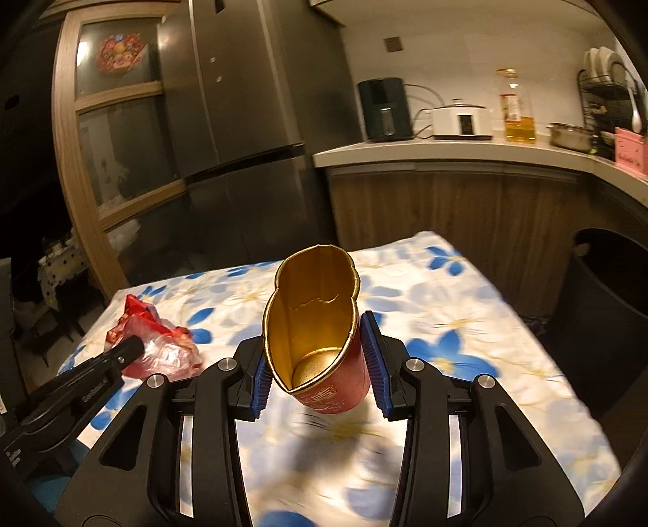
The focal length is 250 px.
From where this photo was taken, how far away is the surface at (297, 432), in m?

That's 0.161 m.

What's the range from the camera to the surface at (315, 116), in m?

Somewhere near 0.819 m.

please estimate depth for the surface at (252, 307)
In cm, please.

Roughly 32.6 cm.

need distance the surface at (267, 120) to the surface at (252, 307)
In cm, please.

64.6 cm or so.

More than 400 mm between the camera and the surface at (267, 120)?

Yes

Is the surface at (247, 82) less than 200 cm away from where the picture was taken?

Yes

